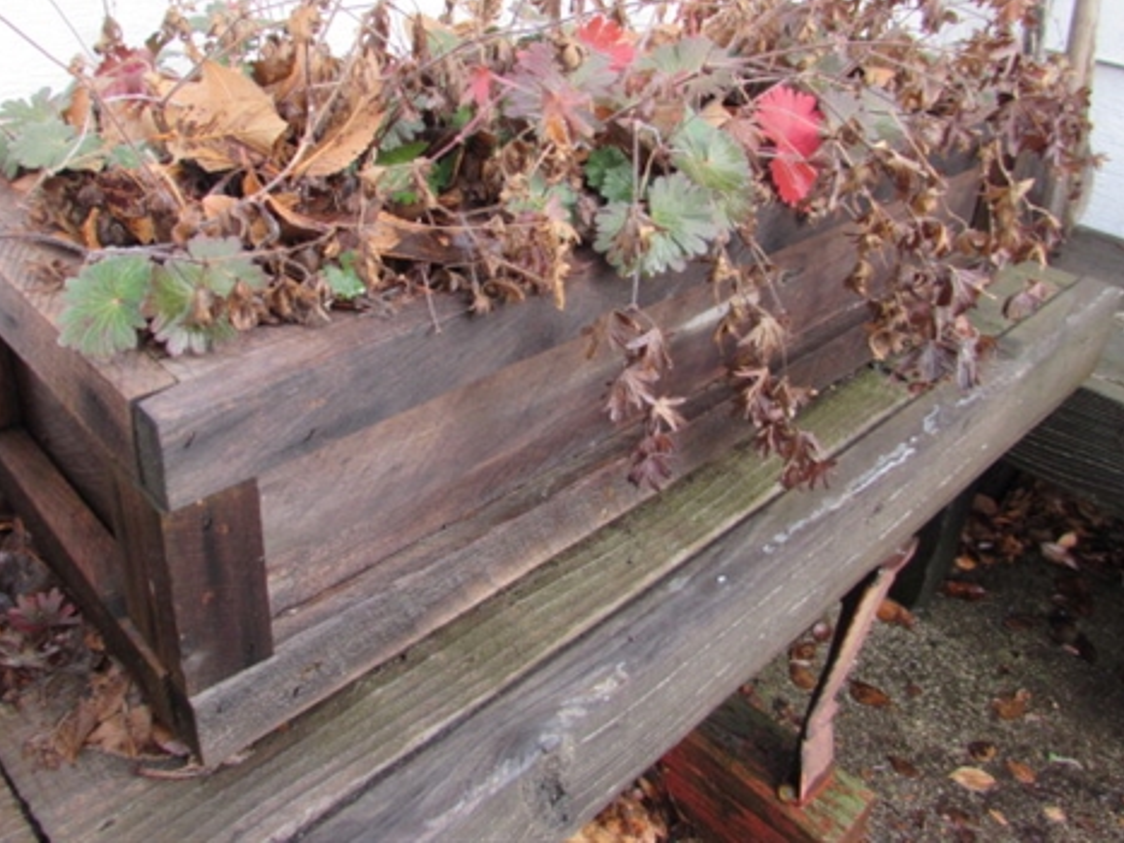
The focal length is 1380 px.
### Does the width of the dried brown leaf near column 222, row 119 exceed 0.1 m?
no

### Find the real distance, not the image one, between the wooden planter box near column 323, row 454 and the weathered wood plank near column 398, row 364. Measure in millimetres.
66 mm

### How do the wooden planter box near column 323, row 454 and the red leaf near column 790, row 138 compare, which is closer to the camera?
the wooden planter box

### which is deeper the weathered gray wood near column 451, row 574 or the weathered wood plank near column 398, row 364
the weathered gray wood

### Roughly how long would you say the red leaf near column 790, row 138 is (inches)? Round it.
3 in

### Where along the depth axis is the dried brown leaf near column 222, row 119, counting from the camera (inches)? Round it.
29 in

